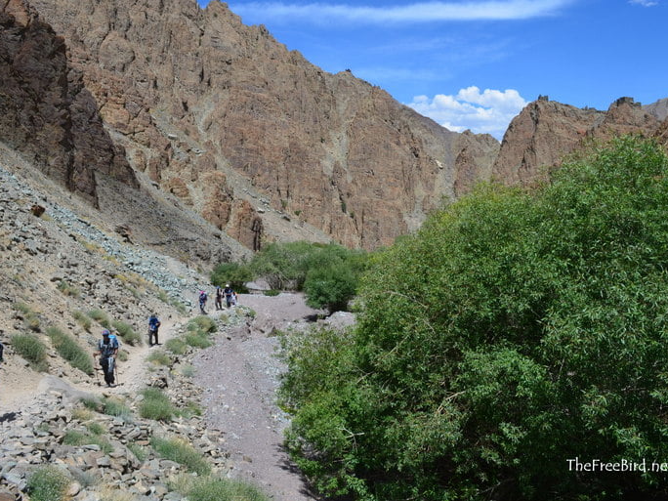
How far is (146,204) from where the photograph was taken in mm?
55729

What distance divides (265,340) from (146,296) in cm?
684

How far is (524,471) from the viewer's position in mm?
11484

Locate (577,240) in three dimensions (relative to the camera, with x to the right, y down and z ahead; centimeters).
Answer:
(499, -20, 1149)

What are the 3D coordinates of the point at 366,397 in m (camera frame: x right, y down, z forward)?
(0.75, 3.40, 12.80)

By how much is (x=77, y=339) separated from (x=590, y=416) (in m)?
14.9

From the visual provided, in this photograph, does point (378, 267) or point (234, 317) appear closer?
point (378, 267)

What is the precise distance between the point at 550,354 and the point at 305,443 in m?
8.42

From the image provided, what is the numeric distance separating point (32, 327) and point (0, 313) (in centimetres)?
102

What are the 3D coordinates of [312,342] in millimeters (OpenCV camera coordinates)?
(-770, 3199, 19284)

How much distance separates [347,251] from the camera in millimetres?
64808

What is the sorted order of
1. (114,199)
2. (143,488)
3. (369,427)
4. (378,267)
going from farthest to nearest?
(114,199) > (378,267) > (369,427) > (143,488)

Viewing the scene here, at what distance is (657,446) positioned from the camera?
9.46 meters

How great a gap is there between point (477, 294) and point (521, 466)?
11.8 feet

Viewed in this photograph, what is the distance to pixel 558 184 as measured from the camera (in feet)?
42.5

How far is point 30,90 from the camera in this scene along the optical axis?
145 ft

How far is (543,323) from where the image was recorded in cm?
1156

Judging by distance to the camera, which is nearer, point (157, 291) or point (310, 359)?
point (310, 359)

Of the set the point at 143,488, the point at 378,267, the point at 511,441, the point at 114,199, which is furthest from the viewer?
the point at 114,199

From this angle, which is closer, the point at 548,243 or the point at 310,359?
the point at 548,243

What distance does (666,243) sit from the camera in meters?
10.6

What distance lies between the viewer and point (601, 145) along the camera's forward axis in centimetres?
1492

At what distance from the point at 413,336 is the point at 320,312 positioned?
31666mm
